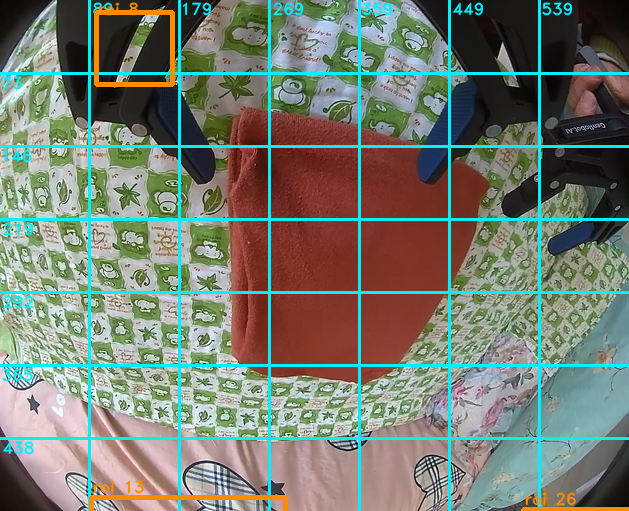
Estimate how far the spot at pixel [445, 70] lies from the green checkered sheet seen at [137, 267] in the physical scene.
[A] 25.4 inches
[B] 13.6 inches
B
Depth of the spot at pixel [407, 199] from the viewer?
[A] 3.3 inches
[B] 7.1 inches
B
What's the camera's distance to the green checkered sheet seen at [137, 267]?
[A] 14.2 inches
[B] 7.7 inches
B
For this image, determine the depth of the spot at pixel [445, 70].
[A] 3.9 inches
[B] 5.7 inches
B
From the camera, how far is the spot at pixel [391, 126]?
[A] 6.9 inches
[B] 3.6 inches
A
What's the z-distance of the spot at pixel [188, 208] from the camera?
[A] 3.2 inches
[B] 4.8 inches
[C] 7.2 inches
C
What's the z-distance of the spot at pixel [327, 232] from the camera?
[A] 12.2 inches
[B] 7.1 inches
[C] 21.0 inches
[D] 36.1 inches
B
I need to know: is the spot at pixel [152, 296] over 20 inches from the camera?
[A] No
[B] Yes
A
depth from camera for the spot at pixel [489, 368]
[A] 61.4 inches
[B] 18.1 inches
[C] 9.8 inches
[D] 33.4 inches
B
